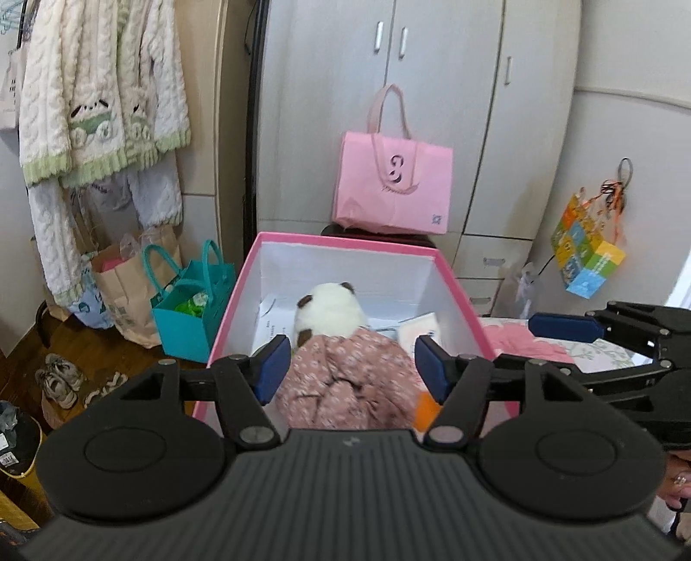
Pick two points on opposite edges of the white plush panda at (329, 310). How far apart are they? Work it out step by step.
True span: about 6.2 cm
Edges: (296, 310), (362, 310)
Span in pixels = 362 - 296 = 66 px
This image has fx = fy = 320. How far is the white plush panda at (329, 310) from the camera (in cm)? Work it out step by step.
Depth = focal length * true span / span in pixels = 320 * 6.2 / 66 = 30.1 cm
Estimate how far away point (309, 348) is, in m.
0.248
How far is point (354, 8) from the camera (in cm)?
68.9
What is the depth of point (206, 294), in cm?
90.0
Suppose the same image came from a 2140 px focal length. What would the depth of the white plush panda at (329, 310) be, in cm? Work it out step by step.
Depth = focal length * true span / span in pixels = 2140 * 6.2 / 66 = 201.0 cm
